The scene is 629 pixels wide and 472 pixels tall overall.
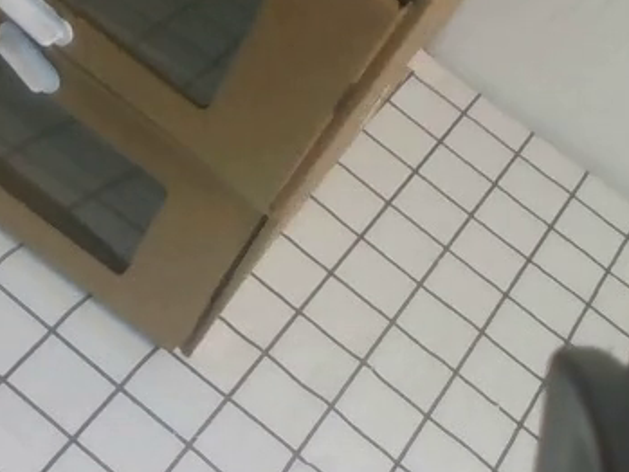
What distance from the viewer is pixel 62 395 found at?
56.4 centimetres

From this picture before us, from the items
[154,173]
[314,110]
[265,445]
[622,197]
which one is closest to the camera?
[314,110]

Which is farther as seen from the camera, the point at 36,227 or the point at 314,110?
the point at 36,227

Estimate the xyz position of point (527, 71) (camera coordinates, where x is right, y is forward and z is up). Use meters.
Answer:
(0.151, 0.799, 0.118)

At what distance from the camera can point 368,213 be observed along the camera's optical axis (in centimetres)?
72.0

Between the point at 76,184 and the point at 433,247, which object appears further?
the point at 433,247

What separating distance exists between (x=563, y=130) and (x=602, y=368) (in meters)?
0.731

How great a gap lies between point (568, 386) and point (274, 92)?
0.342 metres

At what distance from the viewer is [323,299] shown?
66.6 cm

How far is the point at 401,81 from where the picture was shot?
79.0cm

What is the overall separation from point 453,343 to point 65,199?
0.263 metres

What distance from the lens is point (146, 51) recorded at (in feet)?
1.516

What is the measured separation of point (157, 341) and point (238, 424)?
6.4 cm

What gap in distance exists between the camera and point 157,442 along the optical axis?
0.572m

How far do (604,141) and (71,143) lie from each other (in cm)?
42.5

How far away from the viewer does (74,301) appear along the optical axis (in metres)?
0.596

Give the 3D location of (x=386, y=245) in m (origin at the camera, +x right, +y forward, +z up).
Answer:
(0.046, 0.711, -0.006)

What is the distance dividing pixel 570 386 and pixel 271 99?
34.5 centimetres

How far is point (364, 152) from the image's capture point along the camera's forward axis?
0.749 meters

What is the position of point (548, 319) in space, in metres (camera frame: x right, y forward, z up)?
(0.151, 0.730, -0.054)

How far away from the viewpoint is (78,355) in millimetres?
580

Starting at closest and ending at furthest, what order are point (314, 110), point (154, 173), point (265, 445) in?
point (314, 110) → point (154, 173) → point (265, 445)

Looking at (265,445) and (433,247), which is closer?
(265,445)
